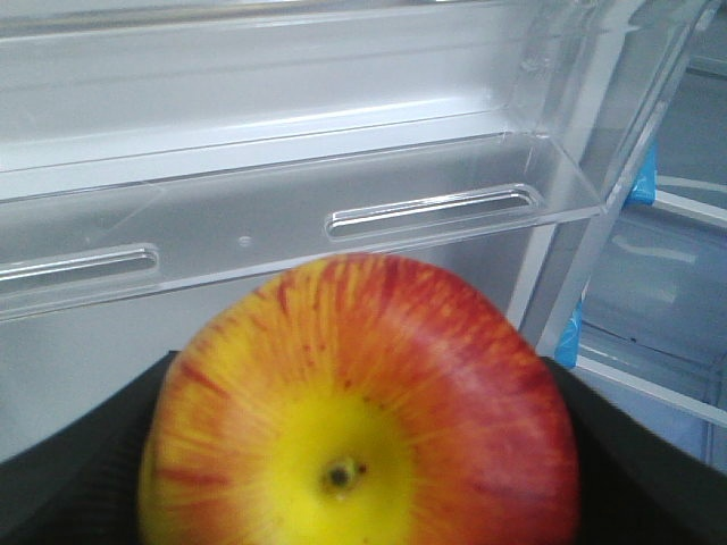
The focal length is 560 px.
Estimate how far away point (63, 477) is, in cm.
7.2
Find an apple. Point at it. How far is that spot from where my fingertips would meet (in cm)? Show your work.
Where the fingertips would meet: at (361, 399), depth ≈ 12.0 cm
Apple: at (361, 403), depth ≈ 8.4 cm
Forward = object depth − fingertip depth = 8.4 − 12.0 = -3.6 cm
Right of the fingertips ≈ 0.0 cm
Down from the fingertips ≈ -0.8 cm
Straight-line distance = √(forward² + right² + down²) = √((-3.6)² + 0.0² + (-0.8)²) = 3.7 cm
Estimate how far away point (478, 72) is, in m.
0.256
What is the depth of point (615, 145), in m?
0.244
